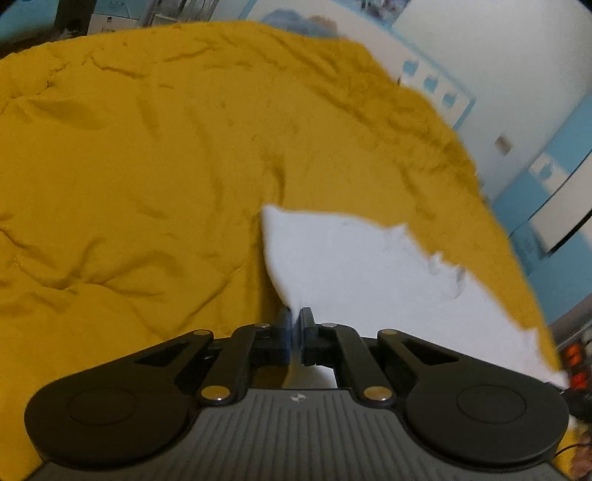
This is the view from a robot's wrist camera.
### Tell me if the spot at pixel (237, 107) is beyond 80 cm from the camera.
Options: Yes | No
No

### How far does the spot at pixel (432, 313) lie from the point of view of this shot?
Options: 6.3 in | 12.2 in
12.2 in

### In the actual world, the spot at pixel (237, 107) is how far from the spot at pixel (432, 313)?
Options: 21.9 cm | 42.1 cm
42.1 cm

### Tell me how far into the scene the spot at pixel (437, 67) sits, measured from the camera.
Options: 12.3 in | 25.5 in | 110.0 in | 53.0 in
53.0 in

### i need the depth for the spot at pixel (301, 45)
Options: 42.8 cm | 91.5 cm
91.5 cm

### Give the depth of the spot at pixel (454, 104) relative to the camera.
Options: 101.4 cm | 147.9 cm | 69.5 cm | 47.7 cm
147.9 cm

